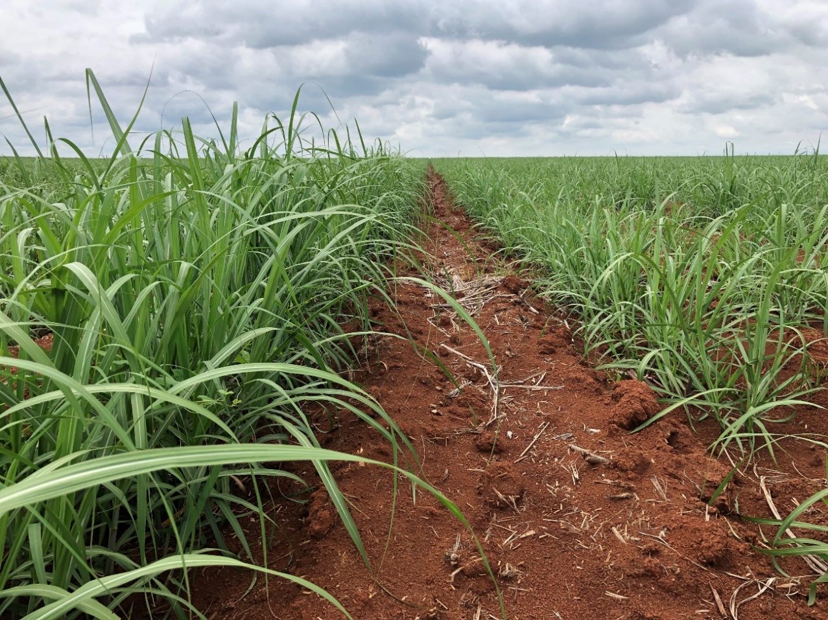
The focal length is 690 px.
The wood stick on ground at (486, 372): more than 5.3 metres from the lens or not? No.
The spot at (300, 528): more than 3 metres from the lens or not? No.
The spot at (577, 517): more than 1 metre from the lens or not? Yes.
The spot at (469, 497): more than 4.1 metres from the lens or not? No.
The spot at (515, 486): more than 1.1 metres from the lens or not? Yes.
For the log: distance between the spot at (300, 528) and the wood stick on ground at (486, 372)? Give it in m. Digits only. 1.26
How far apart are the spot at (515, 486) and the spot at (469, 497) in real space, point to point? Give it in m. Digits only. 0.18
